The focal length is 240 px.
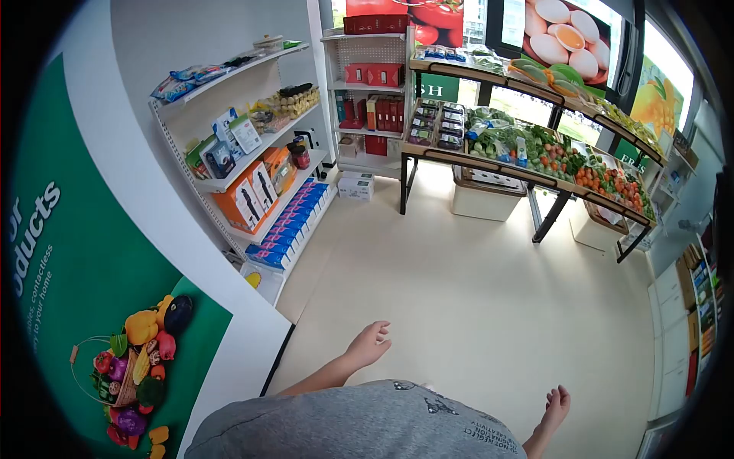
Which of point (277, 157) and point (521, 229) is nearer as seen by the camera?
point (277, 157)

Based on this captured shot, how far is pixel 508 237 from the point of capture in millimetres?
1628

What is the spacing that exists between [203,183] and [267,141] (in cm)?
38.6

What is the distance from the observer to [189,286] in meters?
0.558

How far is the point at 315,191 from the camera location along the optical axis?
1.706m

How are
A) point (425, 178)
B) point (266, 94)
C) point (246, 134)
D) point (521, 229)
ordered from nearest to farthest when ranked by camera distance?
point (246, 134), point (266, 94), point (521, 229), point (425, 178)

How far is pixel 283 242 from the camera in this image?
1413 millimetres

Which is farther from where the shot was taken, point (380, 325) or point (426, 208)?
point (426, 208)

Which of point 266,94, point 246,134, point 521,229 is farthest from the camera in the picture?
point 521,229

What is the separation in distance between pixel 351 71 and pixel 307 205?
3.649ft

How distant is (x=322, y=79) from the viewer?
1614mm

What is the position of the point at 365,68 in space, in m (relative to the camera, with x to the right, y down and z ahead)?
(-0.053, -1.178, 1.488)

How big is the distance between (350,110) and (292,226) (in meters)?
1.178

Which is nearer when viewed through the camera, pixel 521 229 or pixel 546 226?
pixel 546 226

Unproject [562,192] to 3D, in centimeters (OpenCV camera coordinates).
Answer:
(131.9, -22.5, 124.1)

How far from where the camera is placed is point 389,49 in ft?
4.801

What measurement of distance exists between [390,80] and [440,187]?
1000mm

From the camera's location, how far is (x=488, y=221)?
1.691 meters

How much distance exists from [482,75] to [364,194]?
4.136 feet

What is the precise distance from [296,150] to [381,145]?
0.874 meters

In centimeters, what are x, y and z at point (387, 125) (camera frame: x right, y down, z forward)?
(11.7, -81.0, 179.1)

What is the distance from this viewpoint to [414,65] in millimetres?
1194

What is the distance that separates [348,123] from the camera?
6.387ft
